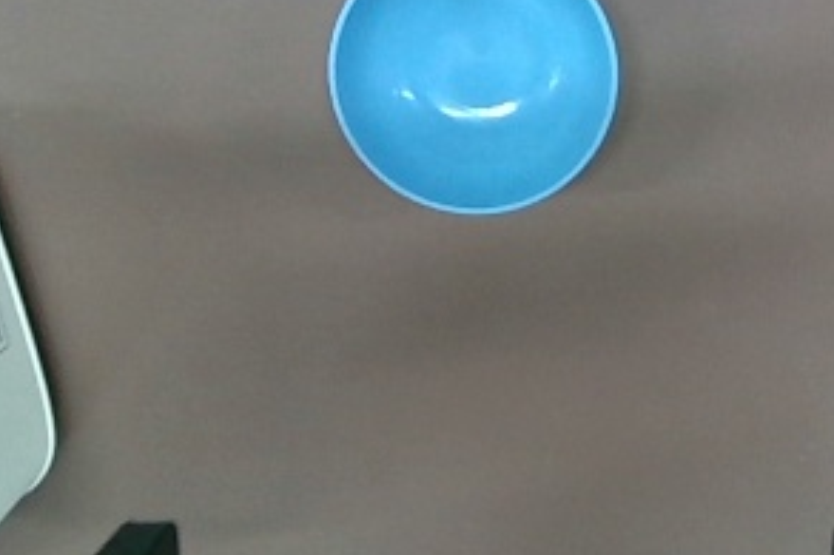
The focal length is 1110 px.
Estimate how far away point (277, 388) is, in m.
0.603
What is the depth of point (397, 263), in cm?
58.7
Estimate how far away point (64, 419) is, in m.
0.604
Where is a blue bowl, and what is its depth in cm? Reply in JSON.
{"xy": [473, 52], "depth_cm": 55.0}
